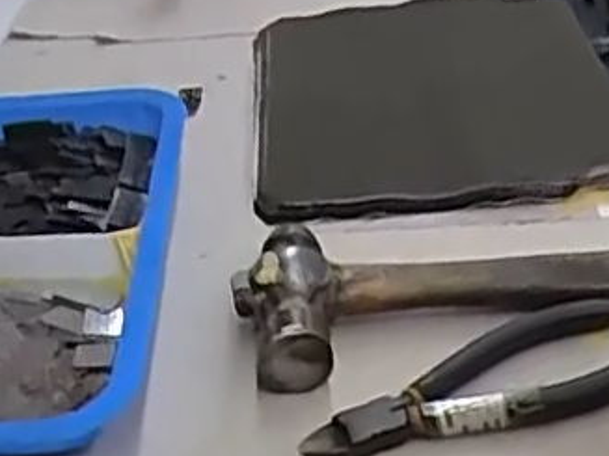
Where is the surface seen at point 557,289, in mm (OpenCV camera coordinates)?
(108, 26, 457)

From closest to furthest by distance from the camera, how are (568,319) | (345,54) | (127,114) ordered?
(568,319) → (127,114) → (345,54)

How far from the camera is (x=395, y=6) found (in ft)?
2.38

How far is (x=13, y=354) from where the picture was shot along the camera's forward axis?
443 mm

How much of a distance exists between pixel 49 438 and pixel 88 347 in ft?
0.21

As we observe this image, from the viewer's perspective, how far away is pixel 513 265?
1.533 feet

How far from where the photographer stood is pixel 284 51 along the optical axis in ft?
2.24

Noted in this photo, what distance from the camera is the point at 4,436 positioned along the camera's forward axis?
395 mm

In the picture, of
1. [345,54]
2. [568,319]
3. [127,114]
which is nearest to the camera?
[568,319]

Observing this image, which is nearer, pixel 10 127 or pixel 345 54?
pixel 10 127

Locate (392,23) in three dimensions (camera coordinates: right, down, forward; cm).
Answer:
(5.9, -13.8, 72.2)

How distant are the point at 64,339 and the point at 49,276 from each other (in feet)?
0.16

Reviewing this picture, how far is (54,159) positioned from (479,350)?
259mm

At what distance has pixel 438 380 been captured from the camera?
424 mm

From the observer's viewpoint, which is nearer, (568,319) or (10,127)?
(568,319)

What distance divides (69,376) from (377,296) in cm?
13.4

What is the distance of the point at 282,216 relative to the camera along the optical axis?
53.2 centimetres

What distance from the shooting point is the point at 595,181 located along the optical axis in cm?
53.8

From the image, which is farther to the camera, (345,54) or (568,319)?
(345,54)

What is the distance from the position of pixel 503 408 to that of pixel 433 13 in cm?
39.1

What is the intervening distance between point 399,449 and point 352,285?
80mm

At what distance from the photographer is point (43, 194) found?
1.765ft

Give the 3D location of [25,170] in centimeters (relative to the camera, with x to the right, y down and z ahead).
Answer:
(-14.8, -3.0, 55.7)
